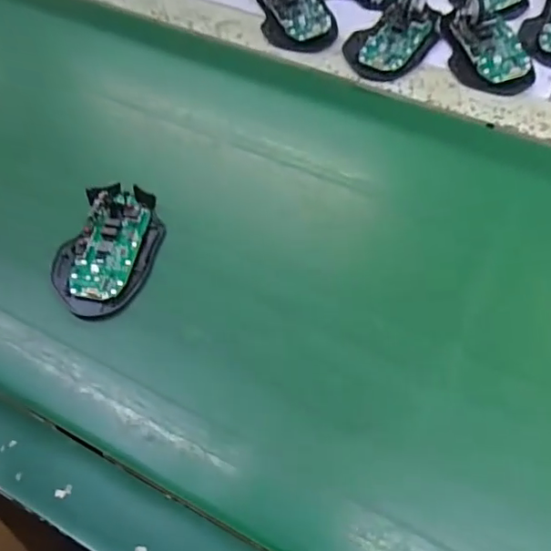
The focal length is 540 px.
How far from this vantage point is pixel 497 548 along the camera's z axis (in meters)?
0.320

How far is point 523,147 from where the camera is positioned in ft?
1.610

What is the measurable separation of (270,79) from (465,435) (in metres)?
0.369

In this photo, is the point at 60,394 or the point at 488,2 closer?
the point at 60,394

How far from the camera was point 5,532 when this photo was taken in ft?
1.488

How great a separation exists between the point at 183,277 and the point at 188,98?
0.686 feet

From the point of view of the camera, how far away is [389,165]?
480mm

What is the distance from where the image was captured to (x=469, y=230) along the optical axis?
17.61 inches

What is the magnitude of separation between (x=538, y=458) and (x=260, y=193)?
0.925 feet

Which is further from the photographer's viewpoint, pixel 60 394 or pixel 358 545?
pixel 60 394

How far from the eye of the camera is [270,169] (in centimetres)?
47.2

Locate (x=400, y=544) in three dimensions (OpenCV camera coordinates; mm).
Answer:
(75, 162, 321)

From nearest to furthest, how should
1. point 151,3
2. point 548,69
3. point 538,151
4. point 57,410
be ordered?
point 57,410, point 538,151, point 548,69, point 151,3

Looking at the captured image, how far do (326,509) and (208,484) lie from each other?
0.251ft

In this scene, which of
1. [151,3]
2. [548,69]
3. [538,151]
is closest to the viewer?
[538,151]

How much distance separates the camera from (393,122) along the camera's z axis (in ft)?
1.654

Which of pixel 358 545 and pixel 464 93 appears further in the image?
pixel 464 93

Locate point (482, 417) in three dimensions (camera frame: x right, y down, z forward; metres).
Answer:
(0.139, 0.097, 0.370)

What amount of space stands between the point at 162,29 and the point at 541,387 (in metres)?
0.492

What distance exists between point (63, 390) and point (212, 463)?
0.119 m

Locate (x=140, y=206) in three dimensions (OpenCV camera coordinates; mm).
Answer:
(-110, -56, 440)

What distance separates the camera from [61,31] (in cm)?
58.0

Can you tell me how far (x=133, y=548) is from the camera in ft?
1.022
